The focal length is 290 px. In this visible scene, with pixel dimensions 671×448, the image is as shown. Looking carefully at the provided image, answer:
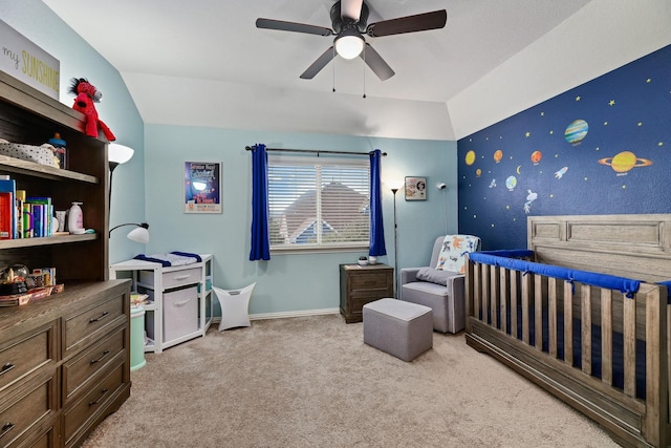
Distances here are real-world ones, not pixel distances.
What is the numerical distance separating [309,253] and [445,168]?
228cm

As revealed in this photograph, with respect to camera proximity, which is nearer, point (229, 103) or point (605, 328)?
point (605, 328)

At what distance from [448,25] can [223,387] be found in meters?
3.15

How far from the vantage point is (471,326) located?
279cm

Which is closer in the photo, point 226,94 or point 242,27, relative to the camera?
point 242,27

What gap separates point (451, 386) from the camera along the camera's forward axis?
81.8 inches

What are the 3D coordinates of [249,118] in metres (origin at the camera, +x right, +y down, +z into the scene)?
(-1.02, -1.25, 3.44)

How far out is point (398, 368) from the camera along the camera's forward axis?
7.66 feet

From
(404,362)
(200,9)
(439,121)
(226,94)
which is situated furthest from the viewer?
(439,121)

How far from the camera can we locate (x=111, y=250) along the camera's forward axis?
8.68 feet

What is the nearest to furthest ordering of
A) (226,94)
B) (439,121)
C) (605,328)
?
(605,328) → (226,94) → (439,121)

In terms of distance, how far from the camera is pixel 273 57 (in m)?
2.59

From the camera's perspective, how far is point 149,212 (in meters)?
3.33

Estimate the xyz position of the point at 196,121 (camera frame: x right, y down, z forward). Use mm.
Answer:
(-1621, -1199, 3385)

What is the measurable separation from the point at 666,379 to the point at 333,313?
2919 millimetres

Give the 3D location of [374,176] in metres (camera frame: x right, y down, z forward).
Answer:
(0.51, -0.61, 3.75)

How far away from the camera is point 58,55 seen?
201cm

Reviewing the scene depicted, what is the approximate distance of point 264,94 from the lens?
3236mm

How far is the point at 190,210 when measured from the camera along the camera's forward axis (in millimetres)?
3414

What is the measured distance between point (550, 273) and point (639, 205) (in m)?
0.87

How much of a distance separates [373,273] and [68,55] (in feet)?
10.8

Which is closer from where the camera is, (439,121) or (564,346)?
(564,346)

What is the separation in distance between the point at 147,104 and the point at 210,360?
2.73 metres
